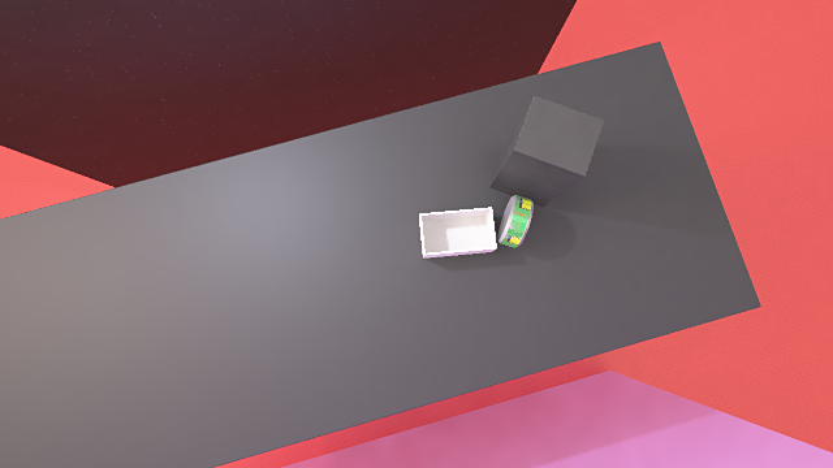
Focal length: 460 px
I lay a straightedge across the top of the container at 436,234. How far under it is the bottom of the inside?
about 55 mm
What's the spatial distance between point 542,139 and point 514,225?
about 163 mm
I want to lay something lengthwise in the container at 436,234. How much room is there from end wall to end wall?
about 115 mm
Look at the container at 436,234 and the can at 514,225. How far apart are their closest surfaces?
about 8 mm
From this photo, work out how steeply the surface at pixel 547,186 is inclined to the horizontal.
about 90 degrees
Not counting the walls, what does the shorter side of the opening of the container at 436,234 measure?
about 63 mm
